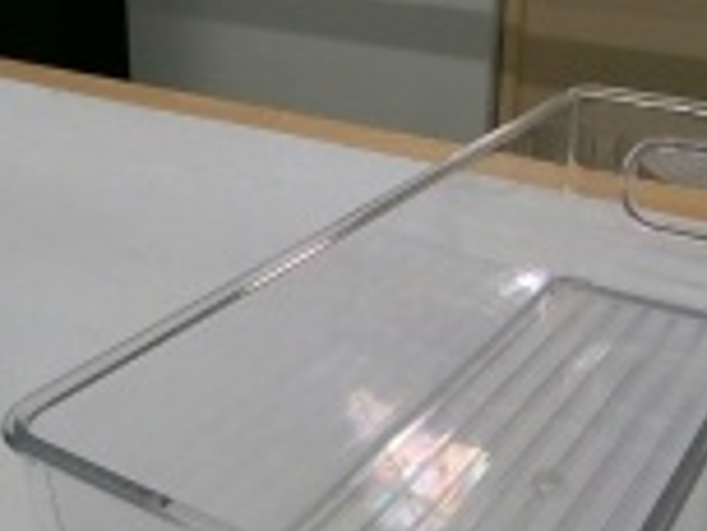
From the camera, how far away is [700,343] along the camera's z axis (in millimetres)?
327

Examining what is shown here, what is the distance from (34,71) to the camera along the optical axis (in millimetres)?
743

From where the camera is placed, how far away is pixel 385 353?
0.871 feet

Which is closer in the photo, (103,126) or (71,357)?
(71,357)

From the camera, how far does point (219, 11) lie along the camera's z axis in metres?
1.80

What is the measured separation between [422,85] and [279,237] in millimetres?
1269

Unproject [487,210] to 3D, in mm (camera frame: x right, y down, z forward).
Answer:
(40, -16, 305)

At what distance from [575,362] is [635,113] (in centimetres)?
8.7

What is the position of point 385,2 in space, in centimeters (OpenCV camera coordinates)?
(5.1, -41.7, 162.0)

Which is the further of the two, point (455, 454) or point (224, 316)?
point (455, 454)

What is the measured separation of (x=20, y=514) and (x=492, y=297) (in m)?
0.16

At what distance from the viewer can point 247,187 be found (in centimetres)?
46.7

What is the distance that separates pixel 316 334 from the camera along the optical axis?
234 millimetres

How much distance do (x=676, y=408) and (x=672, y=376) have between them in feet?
0.06

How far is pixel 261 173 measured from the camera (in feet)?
1.59

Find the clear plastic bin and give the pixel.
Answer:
(459,477)

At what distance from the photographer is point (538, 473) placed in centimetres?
26.4

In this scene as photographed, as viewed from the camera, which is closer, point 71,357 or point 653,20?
point 71,357
